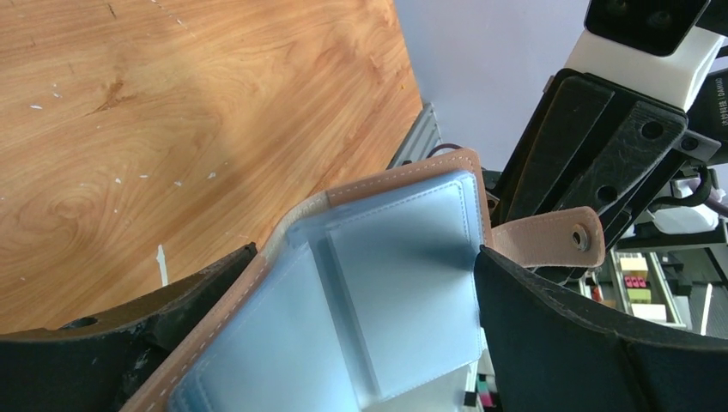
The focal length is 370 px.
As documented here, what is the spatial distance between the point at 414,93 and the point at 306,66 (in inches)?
12.58

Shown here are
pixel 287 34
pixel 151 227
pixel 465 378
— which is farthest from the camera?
pixel 465 378

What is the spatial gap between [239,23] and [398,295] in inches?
9.87

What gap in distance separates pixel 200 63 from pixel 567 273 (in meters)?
0.264

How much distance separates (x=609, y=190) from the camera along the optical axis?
0.176 meters

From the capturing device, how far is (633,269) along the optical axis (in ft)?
13.382

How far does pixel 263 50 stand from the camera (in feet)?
0.996

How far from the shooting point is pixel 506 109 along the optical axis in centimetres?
67.7

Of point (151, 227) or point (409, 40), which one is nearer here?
point (151, 227)

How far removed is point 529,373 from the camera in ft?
0.318

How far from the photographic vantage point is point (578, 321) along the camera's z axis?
7.8 cm

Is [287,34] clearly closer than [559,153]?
No

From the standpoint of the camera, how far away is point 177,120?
0.227 meters

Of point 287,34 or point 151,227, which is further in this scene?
point 287,34

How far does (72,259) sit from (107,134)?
0.065 meters

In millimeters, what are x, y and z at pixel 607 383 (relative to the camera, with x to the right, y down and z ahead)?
(43, 31, 66)

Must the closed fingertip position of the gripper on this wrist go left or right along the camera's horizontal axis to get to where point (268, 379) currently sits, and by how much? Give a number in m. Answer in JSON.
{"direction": "left", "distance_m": 0.029}

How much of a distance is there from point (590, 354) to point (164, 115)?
0.238 m

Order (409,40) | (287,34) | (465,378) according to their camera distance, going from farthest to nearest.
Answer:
(465,378), (409,40), (287,34)

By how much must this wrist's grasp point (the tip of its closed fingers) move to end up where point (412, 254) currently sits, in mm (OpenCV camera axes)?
(17, -1, -11)

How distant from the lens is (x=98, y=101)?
18.7 cm

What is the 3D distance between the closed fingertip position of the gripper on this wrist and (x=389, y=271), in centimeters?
1.6

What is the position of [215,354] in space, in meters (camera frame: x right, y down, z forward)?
(-0.039, 0.036, 0.092)

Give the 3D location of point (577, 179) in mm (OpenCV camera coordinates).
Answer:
(99, -14, 178)

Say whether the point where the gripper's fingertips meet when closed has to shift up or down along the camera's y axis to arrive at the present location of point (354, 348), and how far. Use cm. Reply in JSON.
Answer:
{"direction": "down", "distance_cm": 3.6}

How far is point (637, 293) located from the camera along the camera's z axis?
3.938 m

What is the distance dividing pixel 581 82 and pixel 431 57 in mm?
537
